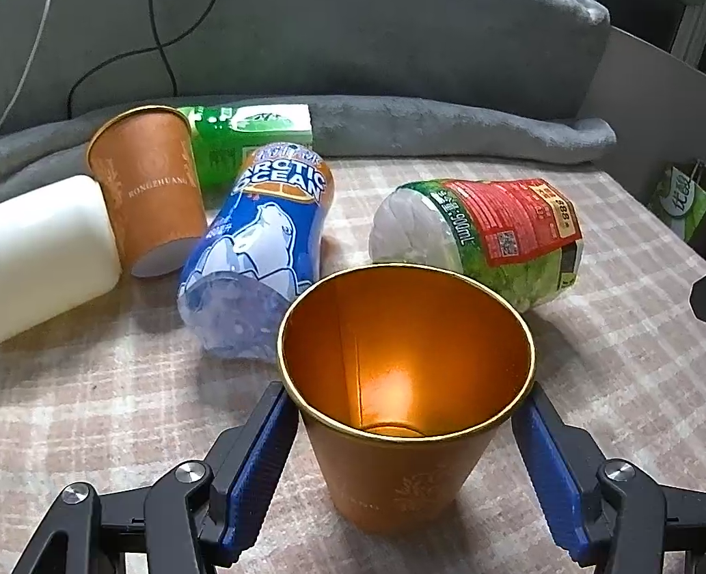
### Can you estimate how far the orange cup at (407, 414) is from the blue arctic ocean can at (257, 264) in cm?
8.6

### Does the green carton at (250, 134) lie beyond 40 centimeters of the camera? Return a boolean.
false

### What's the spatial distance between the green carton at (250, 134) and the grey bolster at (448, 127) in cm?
19.9

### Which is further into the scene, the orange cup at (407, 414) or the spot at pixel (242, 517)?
orange cup at (407, 414)

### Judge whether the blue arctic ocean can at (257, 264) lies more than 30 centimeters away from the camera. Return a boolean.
false

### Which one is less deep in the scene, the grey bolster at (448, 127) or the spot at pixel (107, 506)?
spot at pixel (107, 506)

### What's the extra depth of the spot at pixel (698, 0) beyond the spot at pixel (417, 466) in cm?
94.6

